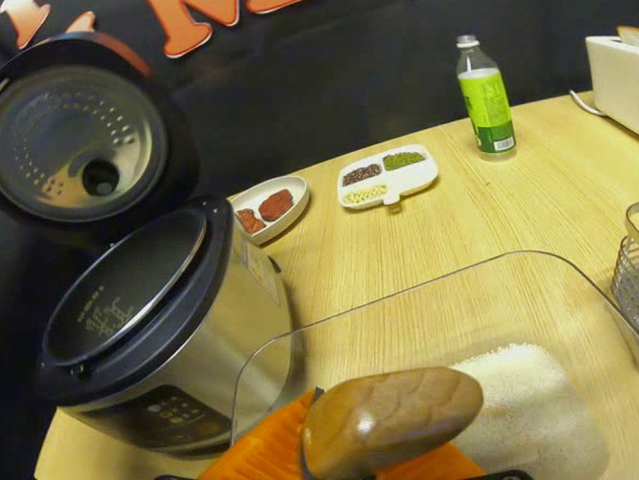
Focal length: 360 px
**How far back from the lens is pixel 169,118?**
Roughly 0.285 m.

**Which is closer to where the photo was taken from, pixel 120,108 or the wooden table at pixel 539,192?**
Pixel 120,108.

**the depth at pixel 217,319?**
Roughly 0.215 m.

